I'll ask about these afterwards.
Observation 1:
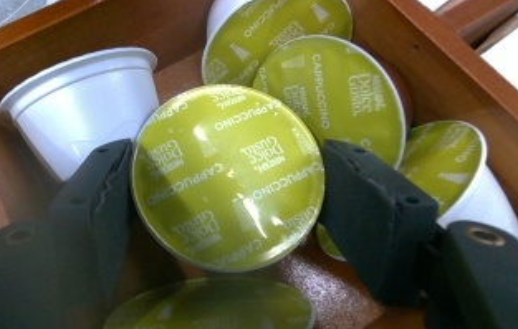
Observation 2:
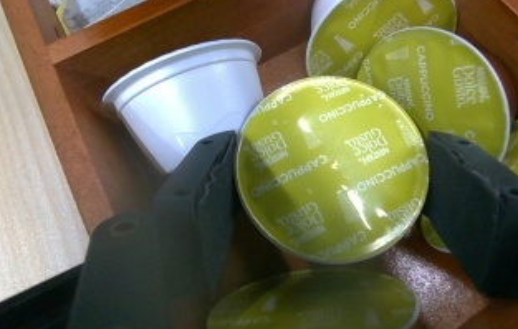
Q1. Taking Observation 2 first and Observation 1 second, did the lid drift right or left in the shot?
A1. left

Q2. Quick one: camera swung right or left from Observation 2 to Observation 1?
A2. right

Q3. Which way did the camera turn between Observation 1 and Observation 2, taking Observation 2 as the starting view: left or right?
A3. right

